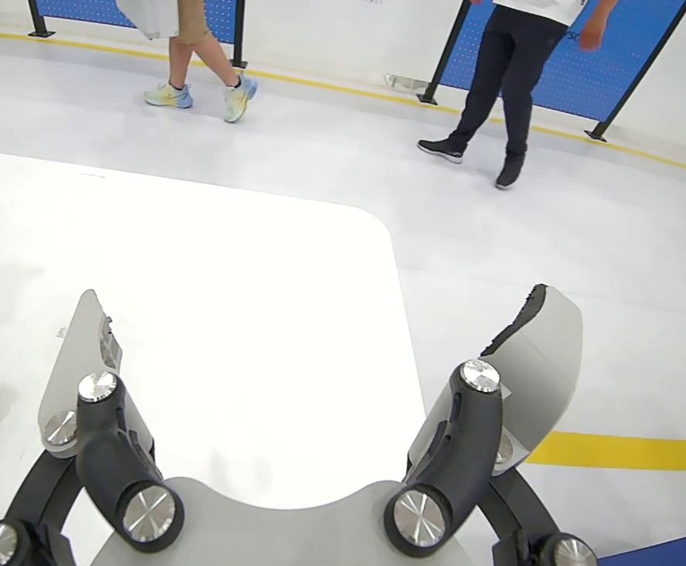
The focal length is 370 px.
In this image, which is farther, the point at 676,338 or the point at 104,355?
the point at 676,338

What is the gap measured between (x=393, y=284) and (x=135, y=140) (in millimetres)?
1727

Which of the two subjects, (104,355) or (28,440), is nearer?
(104,355)

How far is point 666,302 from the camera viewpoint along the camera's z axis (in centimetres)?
174.7

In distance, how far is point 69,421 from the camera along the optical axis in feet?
0.26

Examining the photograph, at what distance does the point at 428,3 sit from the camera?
2.35 metres

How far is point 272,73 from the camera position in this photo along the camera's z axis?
249.8 cm

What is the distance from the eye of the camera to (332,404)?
293mm

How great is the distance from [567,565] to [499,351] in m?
0.04

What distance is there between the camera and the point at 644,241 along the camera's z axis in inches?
82.42

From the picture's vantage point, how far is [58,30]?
220.9cm

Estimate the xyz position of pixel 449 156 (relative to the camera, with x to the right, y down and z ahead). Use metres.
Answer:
(0.596, -0.730, 2.168)

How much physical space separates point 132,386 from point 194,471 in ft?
0.26

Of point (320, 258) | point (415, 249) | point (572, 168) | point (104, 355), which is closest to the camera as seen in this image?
point (104, 355)

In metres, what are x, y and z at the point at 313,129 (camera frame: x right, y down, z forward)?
(-0.192, -0.871, 2.057)

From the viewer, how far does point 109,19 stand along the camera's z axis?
2.21 m

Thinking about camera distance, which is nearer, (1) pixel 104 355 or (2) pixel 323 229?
(1) pixel 104 355

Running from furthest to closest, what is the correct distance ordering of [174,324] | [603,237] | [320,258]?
[603,237] > [320,258] > [174,324]

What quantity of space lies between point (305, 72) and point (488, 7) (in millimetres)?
1321

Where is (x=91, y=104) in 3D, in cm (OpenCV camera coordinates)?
(-132.0, -92.4, 172.3)

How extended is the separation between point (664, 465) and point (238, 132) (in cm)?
216.6

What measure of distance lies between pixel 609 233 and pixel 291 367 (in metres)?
2.29

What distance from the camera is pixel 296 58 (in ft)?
8.19
